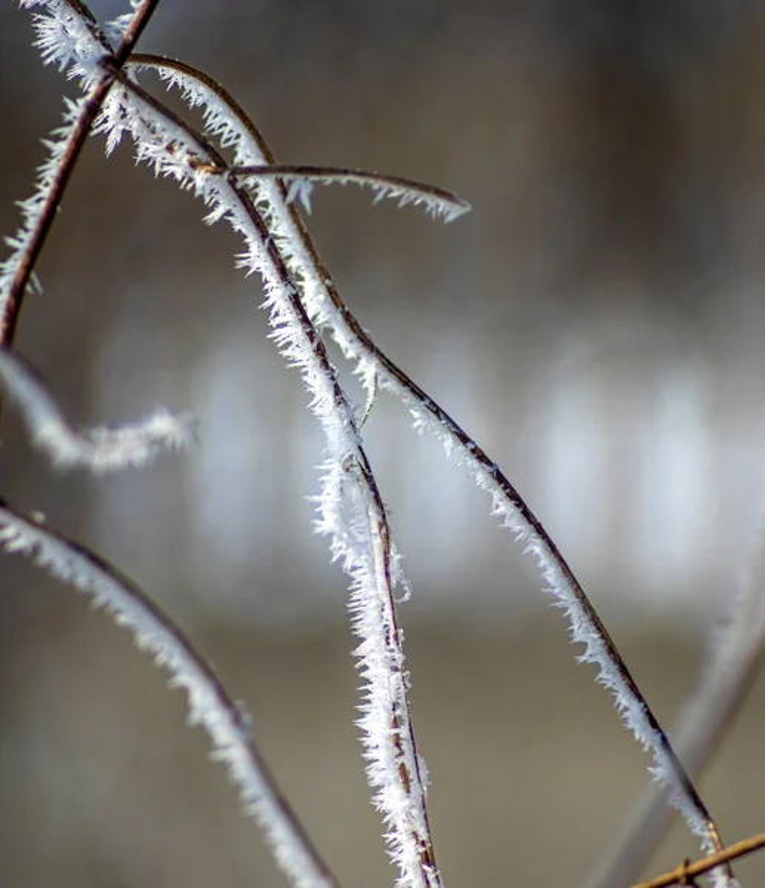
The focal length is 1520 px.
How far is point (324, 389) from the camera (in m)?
0.213
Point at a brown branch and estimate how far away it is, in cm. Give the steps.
Pixel: (462, 440)
Opposite edges: (148, 55), (728, 872)
Apparent size = sqrt((728 - 148)^2 + (872 - 55)^2) = 1002 px
True size: about 14.0 cm
Depth = focal length * true size / apparent size = 1520 * 14.0 / 1002 = 21.2 cm
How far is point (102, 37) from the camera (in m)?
0.217
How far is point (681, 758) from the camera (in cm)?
21.7
